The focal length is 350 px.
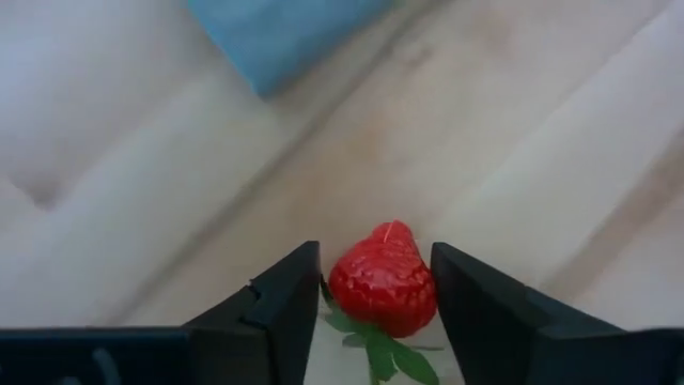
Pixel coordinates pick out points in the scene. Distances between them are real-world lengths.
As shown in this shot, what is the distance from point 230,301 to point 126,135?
77 millimetres

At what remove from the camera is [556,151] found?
0.406ft

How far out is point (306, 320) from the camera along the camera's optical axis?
8.4 centimetres

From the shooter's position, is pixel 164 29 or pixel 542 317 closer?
pixel 542 317

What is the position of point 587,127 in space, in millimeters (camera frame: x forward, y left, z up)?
(124, -88, 25)

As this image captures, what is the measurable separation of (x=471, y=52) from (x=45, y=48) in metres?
0.140

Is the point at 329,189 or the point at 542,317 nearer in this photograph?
the point at 542,317

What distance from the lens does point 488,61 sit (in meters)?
0.121

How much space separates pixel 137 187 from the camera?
112 millimetres

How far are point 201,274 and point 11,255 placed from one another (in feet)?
0.195

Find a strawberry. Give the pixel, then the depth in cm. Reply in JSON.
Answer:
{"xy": [382, 282], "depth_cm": 9.3}

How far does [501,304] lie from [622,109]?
0.106 metres

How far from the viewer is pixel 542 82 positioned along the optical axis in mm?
123

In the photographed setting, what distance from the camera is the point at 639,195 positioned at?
0.127 meters

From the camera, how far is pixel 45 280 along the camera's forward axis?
0.362 ft

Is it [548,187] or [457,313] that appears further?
[548,187]

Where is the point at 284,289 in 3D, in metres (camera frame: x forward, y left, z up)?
(0.072, 0.013, -0.020)

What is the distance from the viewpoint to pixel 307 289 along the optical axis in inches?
3.31
